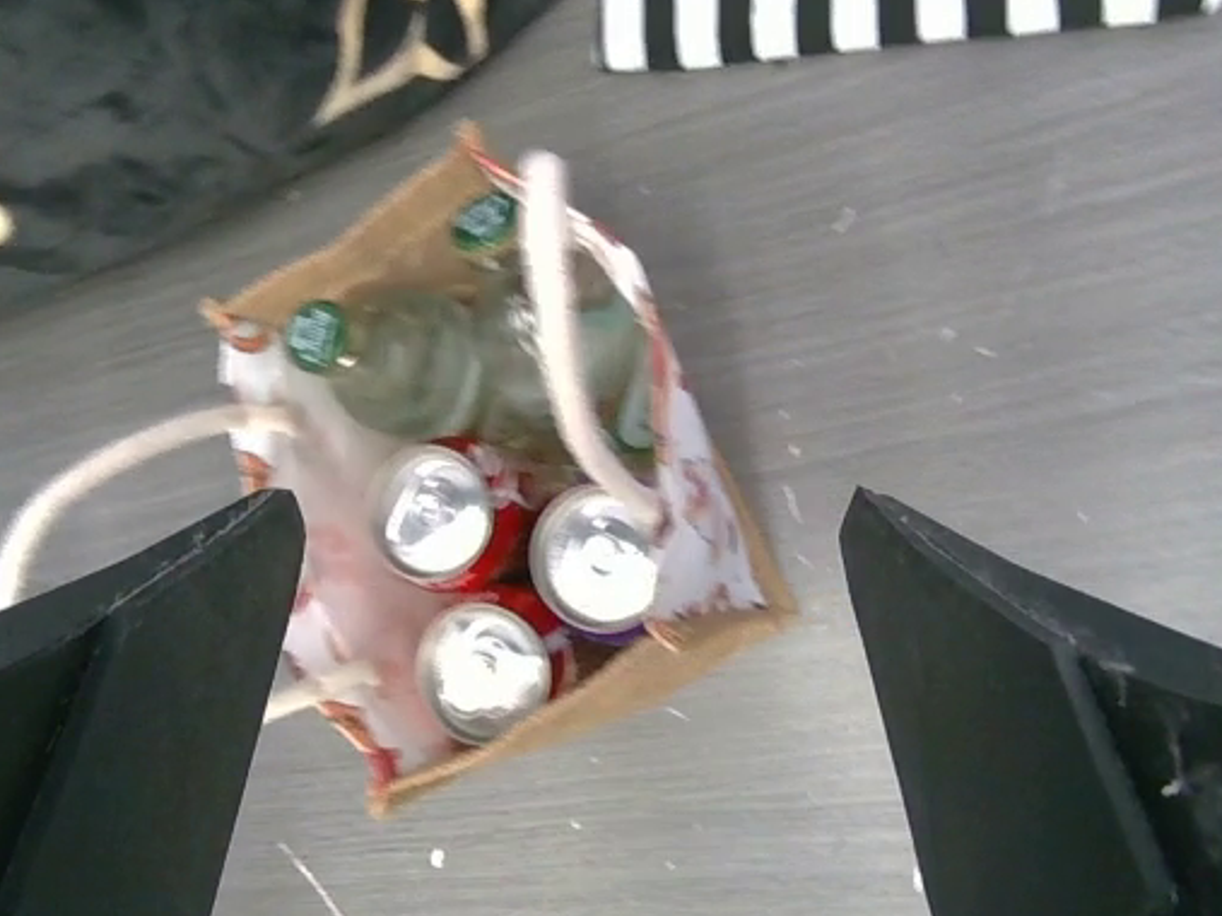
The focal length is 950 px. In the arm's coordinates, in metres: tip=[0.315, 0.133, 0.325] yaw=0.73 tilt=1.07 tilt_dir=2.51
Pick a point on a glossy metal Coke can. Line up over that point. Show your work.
Glossy metal Coke can: at (591, 558)
Spot straight below the gripper: (812, 543)
Gap right in the picture ≈ -0.068 m
Gap up in the picture ≈ -0.007 m
Picture right, in the arm's axes = (cos(yaw), sin(yaw)) = (cos(0.73), sin(0.73)) = (0.745, 0.667)
Picture up, in the arm's axes = (-sin(yaw), cos(yaw)) = (-0.667, 0.745)
Move = gap right × picture right + gap up × picture up = -0.068 × (0.745, 0.667) + (-0.007) × (-0.667, 0.745) = (-0.046, -0.051) m
New position = tip + move = (0.315, 0.133) + (-0.046, -0.051) = (0.269, 0.082) m
Distance to move = √((-0.046)² + (-0.051)²) = 0.069 m
Lined up to begin with (within 0.02 m)? 0.069 ≥ 0.02, so no
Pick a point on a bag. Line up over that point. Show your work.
Bag: at (726, 601)
Spot straight below the gripper: (812, 543)
Gap right in the picture ≈ -0.025 m
Gap up in the picture ≈ -0.023 m
Picture right, in the arm's axes = (cos(yaw), sin(yaw)) = (cos(0.73), sin(0.73)) = (0.745, 0.667)
Picture up, in the arm's axes = (-sin(yaw), cos(yaw)) = (-0.667, 0.745)
Move = gap right × picture right + gap up × picture up = -0.025 × (0.745, 0.667) + (-0.023) × (-0.667, 0.745) = (-0.003, -0.034) m
New position = tip + move = (0.315, 0.133) + (-0.003, -0.034) = (0.312, 0.099) m
Distance to move = √((-0.003)² + (-0.034)²) = 0.034 m
Lined up to begin with (within 0.02 m)? 0.034 ≥ 0.02, so no
